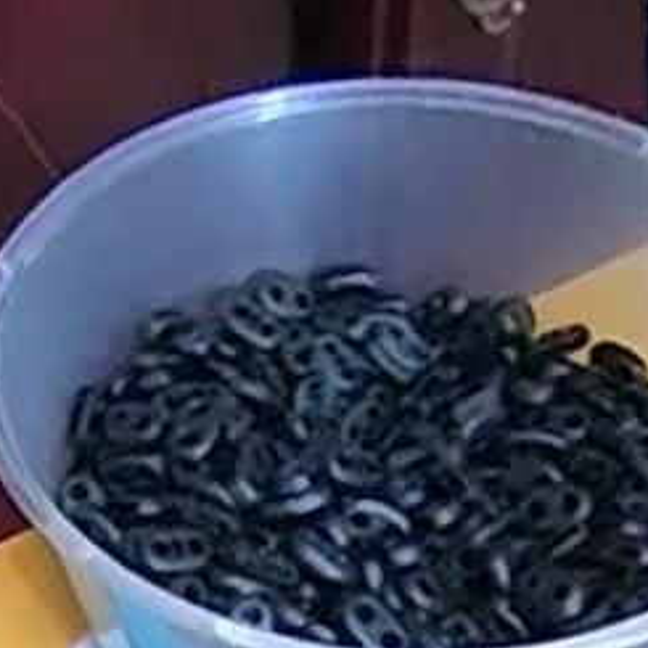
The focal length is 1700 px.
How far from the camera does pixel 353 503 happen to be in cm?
48.2

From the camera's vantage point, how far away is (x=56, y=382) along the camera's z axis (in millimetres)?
501

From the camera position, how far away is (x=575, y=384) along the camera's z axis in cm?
54.2

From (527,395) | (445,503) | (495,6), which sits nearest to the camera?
(445,503)

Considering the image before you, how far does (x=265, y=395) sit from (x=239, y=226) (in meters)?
0.06

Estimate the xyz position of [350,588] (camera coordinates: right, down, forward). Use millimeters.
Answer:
(8, 73, 468)

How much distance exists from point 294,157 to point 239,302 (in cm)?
5.2

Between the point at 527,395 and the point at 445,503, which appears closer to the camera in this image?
the point at 445,503

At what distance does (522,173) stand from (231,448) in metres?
0.15

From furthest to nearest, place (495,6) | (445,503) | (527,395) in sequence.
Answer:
(495,6), (527,395), (445,503)

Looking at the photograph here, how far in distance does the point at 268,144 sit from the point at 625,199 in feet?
0.45

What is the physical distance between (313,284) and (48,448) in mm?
118

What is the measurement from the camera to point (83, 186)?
19.99 inches

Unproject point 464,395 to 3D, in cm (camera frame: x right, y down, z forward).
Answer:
(4.4, 2.3, 54.6)

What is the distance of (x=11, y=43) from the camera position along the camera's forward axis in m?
0.63

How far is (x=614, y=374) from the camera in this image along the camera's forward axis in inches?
21.44

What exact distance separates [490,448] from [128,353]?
0.12 metres

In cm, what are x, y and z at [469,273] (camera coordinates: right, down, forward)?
(4.9, -1.7, 59.2)

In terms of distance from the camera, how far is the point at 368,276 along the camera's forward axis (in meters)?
0.58

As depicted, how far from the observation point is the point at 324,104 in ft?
1.75

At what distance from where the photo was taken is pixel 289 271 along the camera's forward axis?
565 millimetres

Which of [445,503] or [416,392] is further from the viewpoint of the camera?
[416,392]
